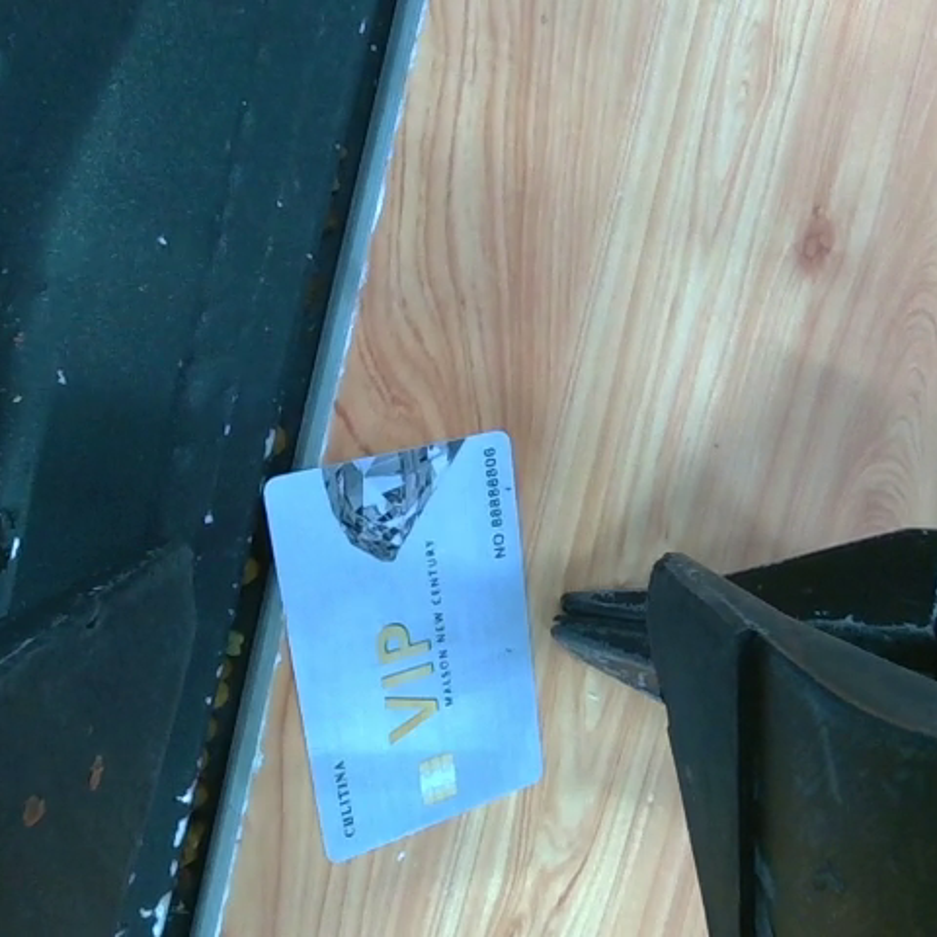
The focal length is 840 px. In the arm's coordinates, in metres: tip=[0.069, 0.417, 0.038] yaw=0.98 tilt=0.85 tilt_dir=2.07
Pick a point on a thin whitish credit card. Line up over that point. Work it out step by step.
Thin whitish credit card: pixel (395, 526)
Where the gripper would land: (369, 537)
Offset right in the picture ~ 0.005 m
Offset up in the picture ~ 0.001 m
Picture right, in the arm's axes = (cos(yaw), sin(yaw)) = (cos(0.98), sin(0.98)) = (0.557, 0.830)
Picture up, in the arm's axes = (-sin(yaw), cos(yaw)) = (-0.830, 0.557)
Move = offset right * picture right + offset up * picture up = 0.005 * (0.557, 0.830) + 0.001 * (-0.830, 0.557) = (0.002, 0.005) m
Target = tip + move = (0.069, 0.417) + (0.002, 0.005) = (0.071, 0.422) m
Length of the move = sqrt(0.002**2 + 0.005**2) = 0.005 m
Lined up before moving (within 0.02 m)? 0.005 < 0.02, so yes
